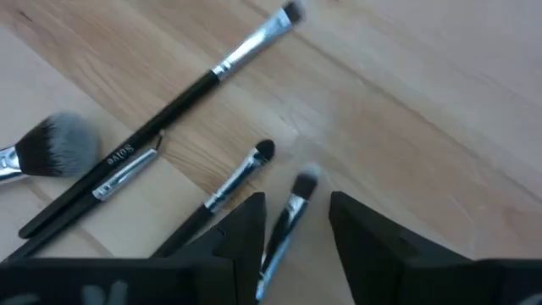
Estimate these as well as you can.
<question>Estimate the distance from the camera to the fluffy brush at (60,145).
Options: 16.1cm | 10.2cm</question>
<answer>10.2cm</answer>
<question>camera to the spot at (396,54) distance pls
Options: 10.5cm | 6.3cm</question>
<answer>10.5cm</answer>
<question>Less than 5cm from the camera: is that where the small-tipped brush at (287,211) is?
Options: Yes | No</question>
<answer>No</answer>
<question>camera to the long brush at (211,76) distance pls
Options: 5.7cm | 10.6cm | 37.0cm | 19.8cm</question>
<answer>10.6cm</answer>
